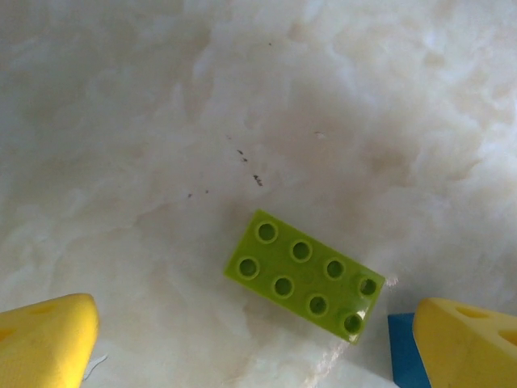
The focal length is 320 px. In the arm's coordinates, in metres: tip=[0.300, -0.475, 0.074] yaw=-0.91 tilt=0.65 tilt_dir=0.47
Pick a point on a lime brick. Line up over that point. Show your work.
Lime brick: pixel (279, 262)
Where the gripper would land: (238, 291)
Gap right in the image ≈ 0.015 m
Gap up in the image ≈ 0.014 m
Image right, in the arm's axes = (cos(yaw), sin(yaw)) = (cos(-0.91), sin(-0.91)) = (0.614, -0.790)
Image up, in the arm's axes = (-sin(yaw), cos(yaw)) = (0.790, 0.614)
Move = gap right × image right + gap up × image up = 0.015 × (0.614, -0.790) + 0.014 × (0.790, 0.614) = (0.020, -0.003) m
New position = tip + move = (0.300, -0.475) + (0.020, -0.003) = (0.320, -0.478) m
Length of the move = √(0.020² + (-0.003)²) = 0.02022 m
Lined up before the move (within 0.02 m)? 0.02022 ≥ 0.02, so no
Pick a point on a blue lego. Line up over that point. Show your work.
Blue lego: pixel (409, 375)
Where the gripper would land: (238, 291)
Gap right in the image ≈ 0.074 m
Gap up in the image ≈ -0.036 m
Image right, in the arm's axes = (cos(yaw), sin(yaw)) = (cos(-0.91), sin(-0.91)) = (0.614, -0.790)
Image up, in the arm's axes = (-sin(yaw), cos(yaw)) = (0.790, 0.614)
Move = gap right × image right + gap up × image up = 0.074 × (0.614, -0.790) + (-0.036) × (0.790, 0.614) = (0.017, -0.081) m
New position = tip + move = (0.300, -0.475) + (0.017, -0.081) = (0.317, -0.556) m
Length of the move = √(0.017² + (-0.081)²) = 0.083 m
Lined up before the move (within 0.02 m)? 0.083 ≥ 0.02, so no
